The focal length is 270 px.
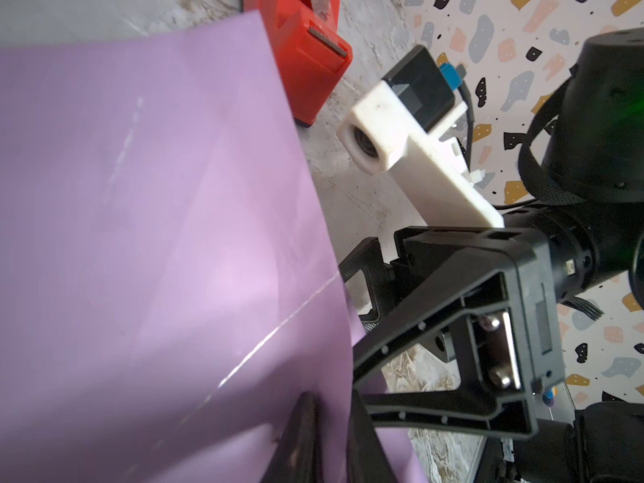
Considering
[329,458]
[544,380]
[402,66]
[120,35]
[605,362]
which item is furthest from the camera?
[605,362]

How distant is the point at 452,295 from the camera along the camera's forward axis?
8.9cm

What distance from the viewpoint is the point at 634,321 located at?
0.445m

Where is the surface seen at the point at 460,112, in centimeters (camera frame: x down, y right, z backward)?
(-5.6, 6.5, -12.7)

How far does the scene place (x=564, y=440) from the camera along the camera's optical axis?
26.5cm

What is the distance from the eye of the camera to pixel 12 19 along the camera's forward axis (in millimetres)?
132

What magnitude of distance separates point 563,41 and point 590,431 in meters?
0.502

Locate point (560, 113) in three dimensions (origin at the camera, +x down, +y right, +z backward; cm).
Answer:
(-6.1, 12.1, -13.7)

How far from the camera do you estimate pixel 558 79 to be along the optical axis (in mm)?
434

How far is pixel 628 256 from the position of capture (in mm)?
141

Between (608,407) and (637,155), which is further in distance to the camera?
(608,407)

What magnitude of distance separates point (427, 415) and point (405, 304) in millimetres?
41

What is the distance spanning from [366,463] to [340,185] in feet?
0.706

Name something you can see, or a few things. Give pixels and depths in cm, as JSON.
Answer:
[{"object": "red tape dispenser", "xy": [308, 63], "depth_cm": 18.8}]

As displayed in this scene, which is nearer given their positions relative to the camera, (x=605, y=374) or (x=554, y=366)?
(x=554, y=366)

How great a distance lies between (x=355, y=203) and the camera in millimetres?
259

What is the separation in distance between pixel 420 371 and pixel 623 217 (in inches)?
7.26

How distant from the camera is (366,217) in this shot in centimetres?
26.3
